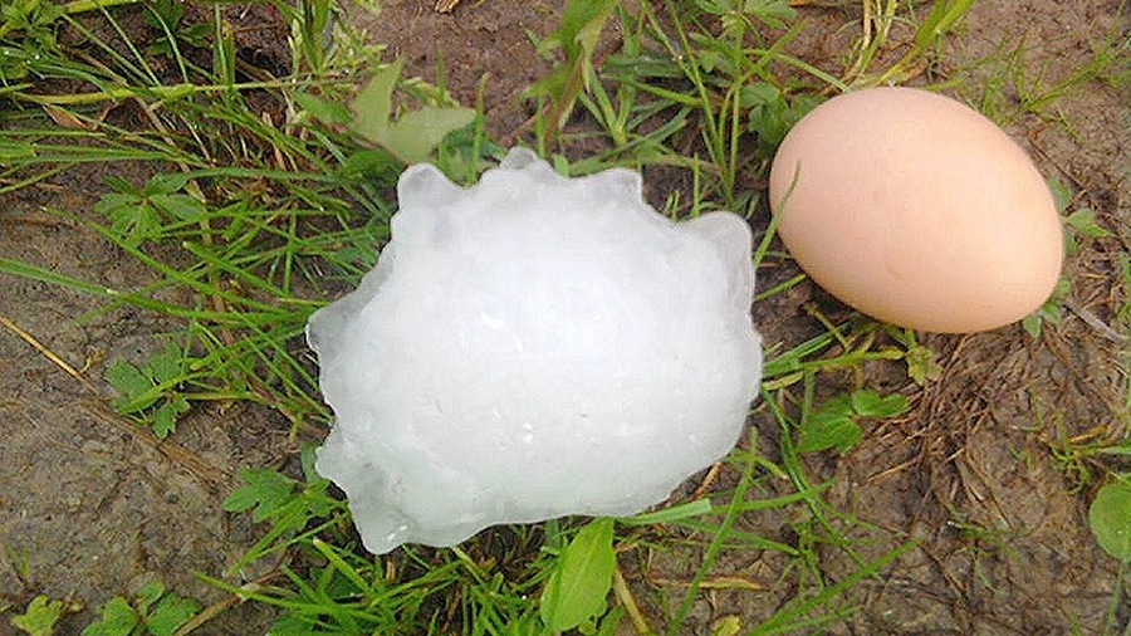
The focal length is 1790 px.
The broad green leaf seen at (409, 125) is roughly 0.017 metres across.
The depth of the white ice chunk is 0.313 metres.
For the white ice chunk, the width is 0.085 metres.
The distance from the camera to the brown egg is 0.331 metres.
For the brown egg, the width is 0.043 metres.
